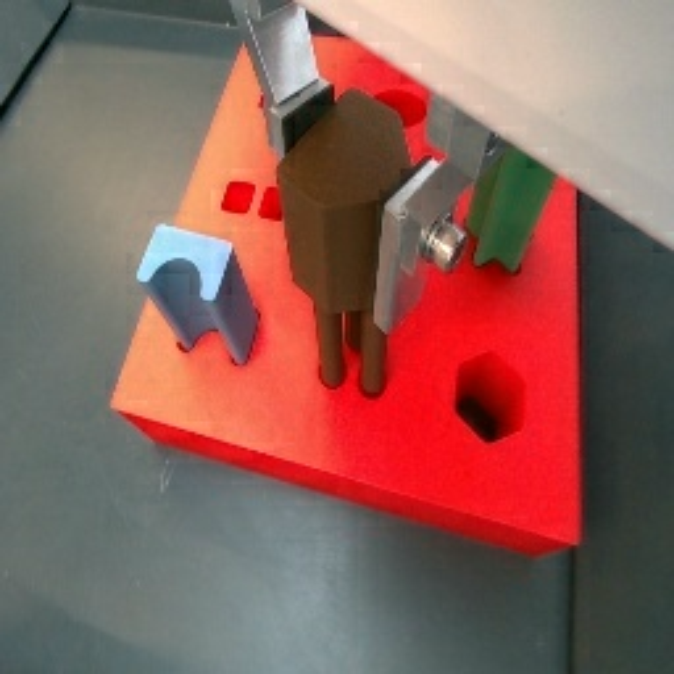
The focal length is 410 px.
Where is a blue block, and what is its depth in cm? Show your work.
Location: (206, 272)
Endpoints: (139, 276), (253, 307)
Apparent size = sqrt((253 - 139)^2 + (307 - 276)^2) = 118 px
True size ≈ 5.3 cm
Distance from the camera = focal length * true size / apparent size = 410 * 5.3 / 118 = 18.4 cm
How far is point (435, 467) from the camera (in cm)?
19.0
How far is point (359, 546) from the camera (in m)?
0.228
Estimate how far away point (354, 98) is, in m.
0.138
